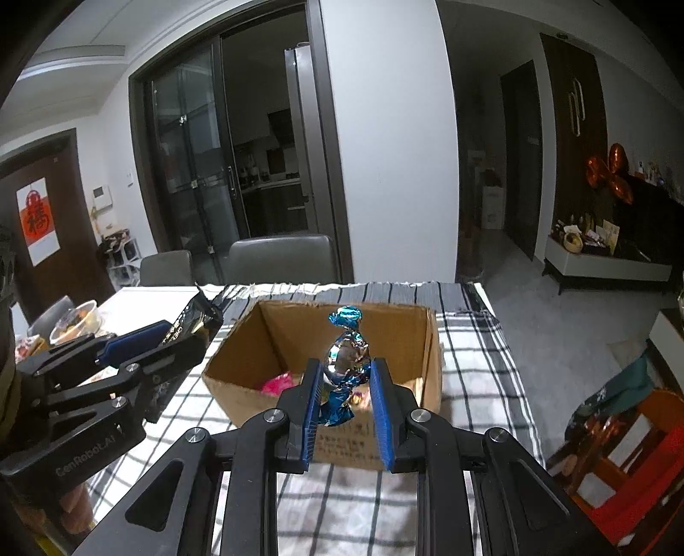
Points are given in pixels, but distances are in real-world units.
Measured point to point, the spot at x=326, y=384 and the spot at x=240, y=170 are 4114 mm apart.
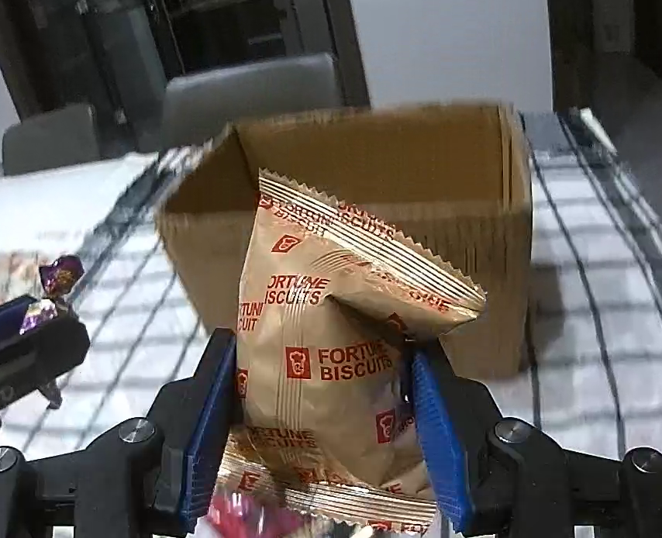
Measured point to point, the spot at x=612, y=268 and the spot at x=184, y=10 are 3633 mm apart.
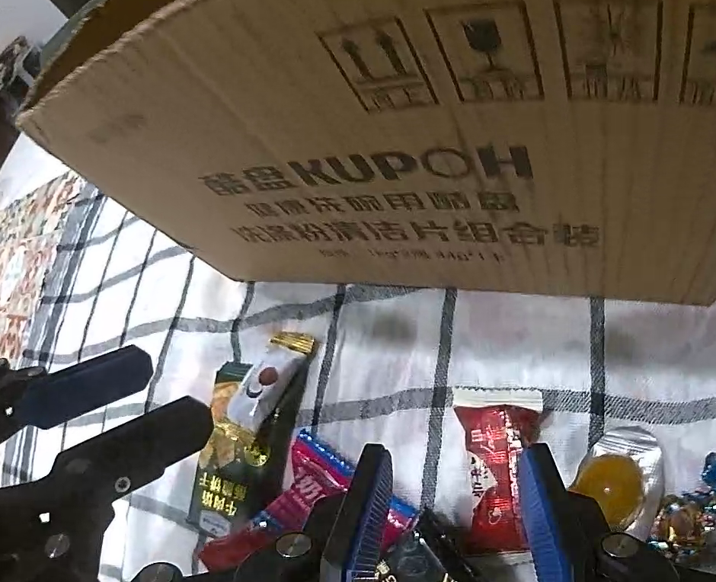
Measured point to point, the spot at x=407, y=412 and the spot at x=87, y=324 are 277 mm apart.
